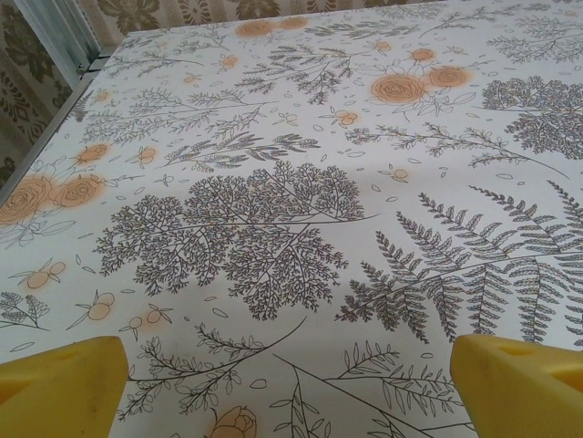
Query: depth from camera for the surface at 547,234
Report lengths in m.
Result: About 0.178 metres.
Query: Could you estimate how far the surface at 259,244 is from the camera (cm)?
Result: About 19.5 centimetres.
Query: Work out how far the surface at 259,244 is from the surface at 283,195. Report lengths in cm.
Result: About 3.7 centimetres.
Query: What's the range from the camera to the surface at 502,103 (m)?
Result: About 0.248 metres.
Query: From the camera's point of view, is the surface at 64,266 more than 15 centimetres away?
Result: Yes.
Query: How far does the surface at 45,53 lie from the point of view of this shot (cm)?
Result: About 38.5 centimetres.
